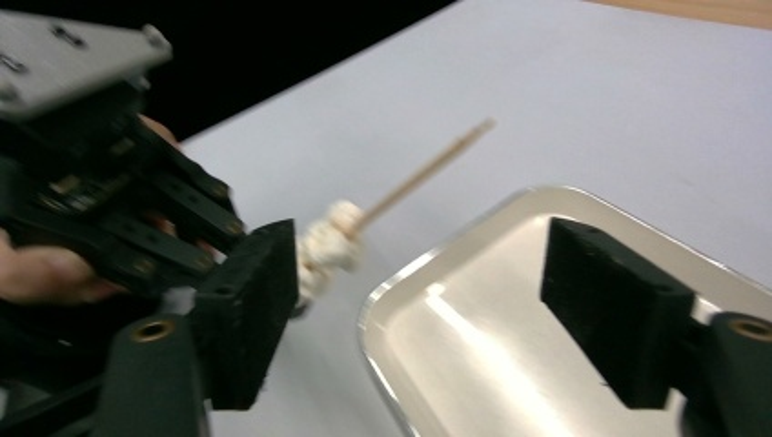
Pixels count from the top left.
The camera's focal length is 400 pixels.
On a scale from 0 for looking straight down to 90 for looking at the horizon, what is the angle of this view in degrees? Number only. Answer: 46
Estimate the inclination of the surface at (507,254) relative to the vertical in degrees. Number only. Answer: 89
